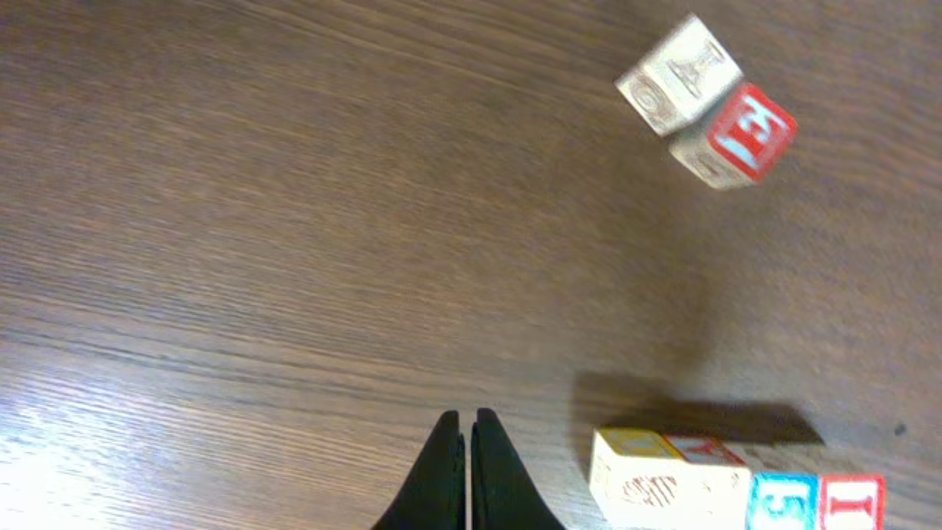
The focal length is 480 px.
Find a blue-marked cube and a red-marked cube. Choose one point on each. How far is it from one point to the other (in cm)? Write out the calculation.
Blue-marked cube: at (783, 505), depth ≈ 20.6 cm
Red-marked cube: at (851, 492), depth ≈ 20.8 cm
Gap across the image ≈ 3.1 cm
Depth gap = 20.8 − 20.6 = 0.2 cm
Straight-line distance = √(gap across the image² + depth gap²) = √(3.1² + 0.2²) = 3.1 cm
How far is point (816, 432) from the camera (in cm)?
23.8
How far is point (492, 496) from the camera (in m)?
0.062
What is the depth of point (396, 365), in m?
0.222
